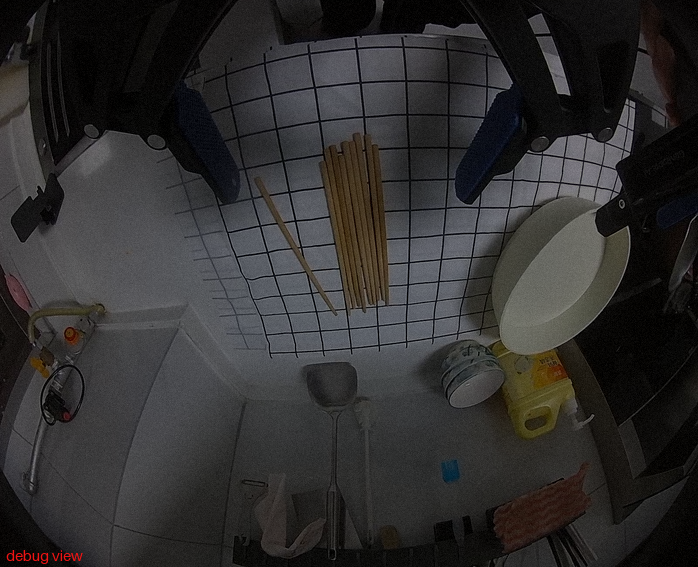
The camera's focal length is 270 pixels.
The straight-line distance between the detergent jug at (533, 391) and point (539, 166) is 37 cm.
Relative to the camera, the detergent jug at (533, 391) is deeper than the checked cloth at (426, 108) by 12 cm.
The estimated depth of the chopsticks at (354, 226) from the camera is 33 cm.
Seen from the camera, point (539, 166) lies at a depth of 27 cm.
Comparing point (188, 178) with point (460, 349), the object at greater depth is point (460, 349).
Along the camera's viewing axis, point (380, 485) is 36 cm out.
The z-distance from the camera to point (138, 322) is 39 cm.
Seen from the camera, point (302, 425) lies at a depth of 48 cm.
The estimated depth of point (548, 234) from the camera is 25 cm.
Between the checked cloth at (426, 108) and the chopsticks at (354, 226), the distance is 17 cm.
